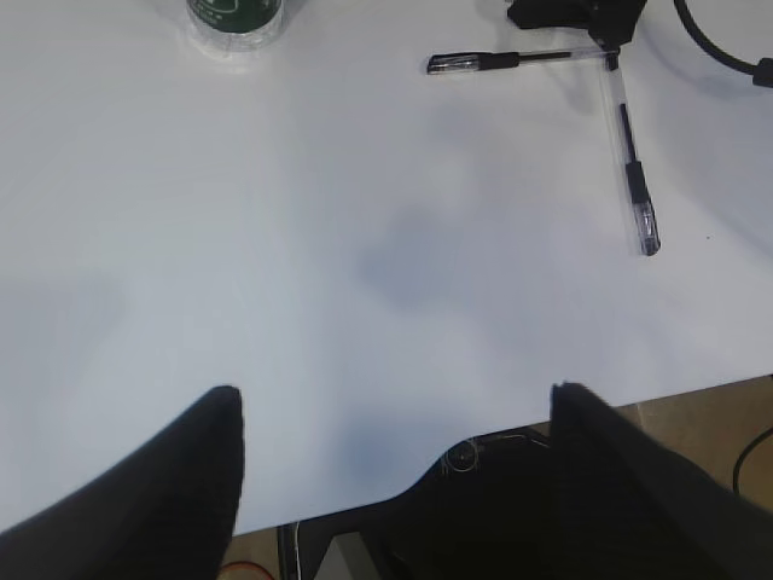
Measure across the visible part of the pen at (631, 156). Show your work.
Physical span ~ 15.2 cm
Endpoints: (609, 54), (652, 254)
Apparent span = sqrt((652 - 609)**2 + (254 - 54)**2) = 205 px
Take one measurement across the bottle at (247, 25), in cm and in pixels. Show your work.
Physical span ~ 5.1 cm
Endpoints: (196, 25), (279, 25)
Apparent span = 279 - 196 = 83 px
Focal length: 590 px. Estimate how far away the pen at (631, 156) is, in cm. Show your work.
Distance = focal length * physical span / apparent span = 590 * 15.2 / 205 = 43.7 cm
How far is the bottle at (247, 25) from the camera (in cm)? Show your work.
Distance = focal length * physical span / apparent span = 590 * 5.1 / 83 = 36.3 cm
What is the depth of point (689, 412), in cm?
121.1
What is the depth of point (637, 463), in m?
0.09
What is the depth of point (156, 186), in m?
0.36
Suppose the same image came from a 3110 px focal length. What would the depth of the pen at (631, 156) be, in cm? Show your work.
Distance = focal length * physical span / apparent span = 3110 * 15.2 / 205 = 230.6 cm
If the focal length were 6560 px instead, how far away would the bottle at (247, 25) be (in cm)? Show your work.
Distance = focal length * physical span / apparent span = 6560 * 5.1 / 83 = 403.1 cm
